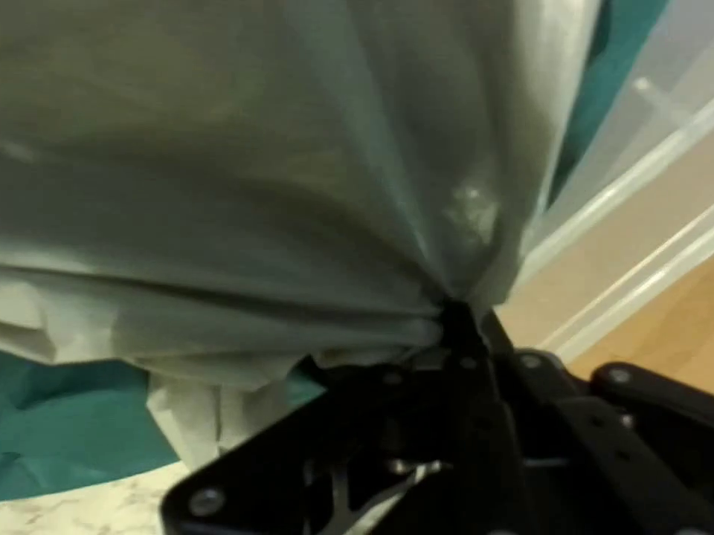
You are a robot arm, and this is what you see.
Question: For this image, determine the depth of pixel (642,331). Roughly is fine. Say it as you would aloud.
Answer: fifteen inches

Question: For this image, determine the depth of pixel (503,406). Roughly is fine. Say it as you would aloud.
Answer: four inches

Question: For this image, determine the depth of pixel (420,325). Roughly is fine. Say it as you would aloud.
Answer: six inches

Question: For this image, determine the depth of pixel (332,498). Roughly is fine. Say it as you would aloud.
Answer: four inches

